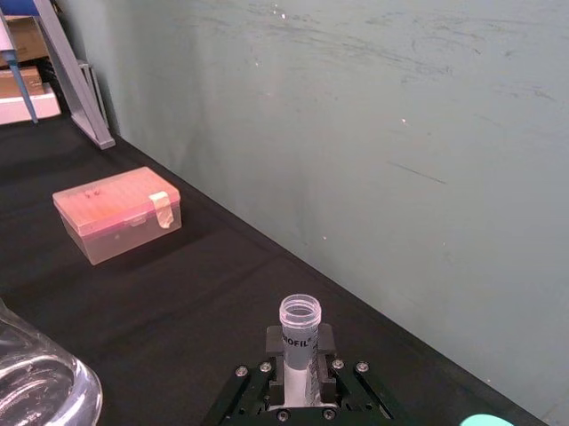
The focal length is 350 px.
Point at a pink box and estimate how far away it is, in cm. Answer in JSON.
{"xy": [111, 215], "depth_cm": 36.4}
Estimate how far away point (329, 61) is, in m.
0.678
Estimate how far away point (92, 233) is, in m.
0.355
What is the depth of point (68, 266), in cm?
37.4
